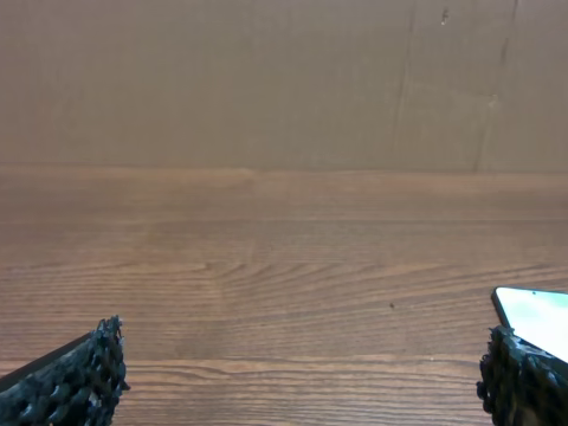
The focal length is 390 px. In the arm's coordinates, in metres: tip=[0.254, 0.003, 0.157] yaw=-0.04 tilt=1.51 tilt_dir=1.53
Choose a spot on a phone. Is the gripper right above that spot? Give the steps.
Phone: pixel (547, 317)
Going straight down, the gripper lands: below the picture
Error right in the picture ≈ 0.214 m
Error up in the picture ≈ 0.180 m
Picture right, in the arm's axes = (cos(yaw), sin(yaw)) = (cos(-0.04), sin(-0.04)) = (0.999, -0.040)
Picture up, in the arm's axes = (-sin(yaw), cos(yaw)) = (0.040, 0.999)
Move = error right × picture right + error up × picture up = 0.214 × (0.999, -0.040) + 0.180 × (0.040, 0.999) = (0.221, 0.171) m
Target = tip + move = (0.254, 0.003) + (0.221, 0.171) = (0.475, 0.174) m
Distance to move = √(0.221² + 0.171²) = 0.279 m
Lined up (within 0.02 m)? 0.279 ≥ 0.02, so no
